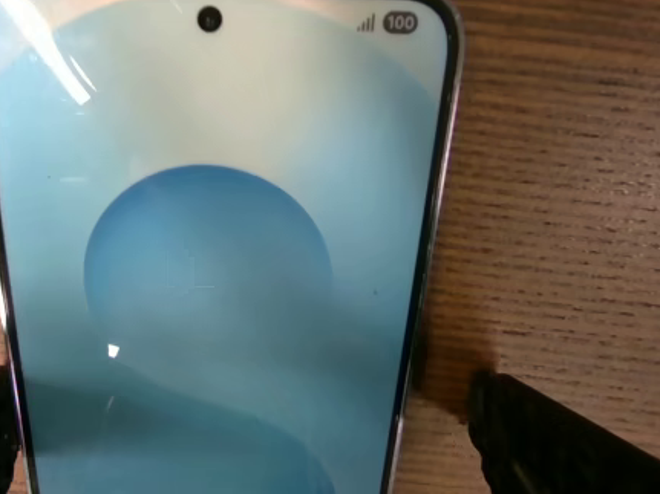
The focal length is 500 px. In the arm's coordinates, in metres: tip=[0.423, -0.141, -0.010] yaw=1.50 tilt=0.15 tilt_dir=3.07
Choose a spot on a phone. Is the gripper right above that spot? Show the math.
Phone: at (213, 109)
Where the gripper would land: (251, 396)
Gap right in the picture ~ -0.007 m
Gap up in the picture ~ 0.055 m
Picture right, in the arm's axes = (cos(yaw), sin(yaw)) = (cos(1.50), sin(1.50)) = (0.071, 0.997)
Picture up, in the arm's axes = (-sin(yaw), cos(yaw)) = (-0.997, 0.071)
Move = gap right * picture right + gap up * picture up = -0.007 * (0.071, 0.997) + 0.055 * (-0.997, 0.071) = (-0.055, -0.003) m
Goal = tip + move = (0.423, -0.141) + (-0.055, -0.003) = (0.368, -0.144) m
Length of the move = sqrt((-0.055)**2 + (-0.003)**2) = 0.055 m
Lined up (within 0.02 m)? 0.055 >= 0.02, so no
